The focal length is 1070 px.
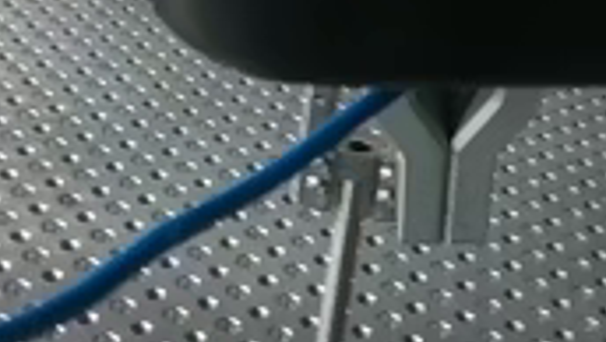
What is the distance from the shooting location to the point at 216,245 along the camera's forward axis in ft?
1.46

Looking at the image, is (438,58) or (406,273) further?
(406,273)

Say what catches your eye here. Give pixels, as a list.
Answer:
- blue cable [47, 319]

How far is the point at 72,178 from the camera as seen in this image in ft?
1.55

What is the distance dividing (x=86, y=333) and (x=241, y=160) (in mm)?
136

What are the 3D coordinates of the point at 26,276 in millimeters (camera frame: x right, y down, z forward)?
(-105, 40, 415)

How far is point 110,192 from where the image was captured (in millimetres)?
467

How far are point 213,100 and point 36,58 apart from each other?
0.10 m

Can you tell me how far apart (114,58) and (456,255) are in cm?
22.2

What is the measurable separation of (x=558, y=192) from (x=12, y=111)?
0.26 metres

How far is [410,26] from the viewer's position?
8.6cm

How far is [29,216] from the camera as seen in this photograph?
0.45 m

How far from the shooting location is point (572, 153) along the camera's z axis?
544 millimetres

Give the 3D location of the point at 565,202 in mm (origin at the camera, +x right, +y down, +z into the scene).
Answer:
(125, 15, 504)

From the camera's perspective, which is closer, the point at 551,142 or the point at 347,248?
the point at 347,248

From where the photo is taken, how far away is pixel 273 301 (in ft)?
1.37

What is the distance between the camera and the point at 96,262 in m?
0.43
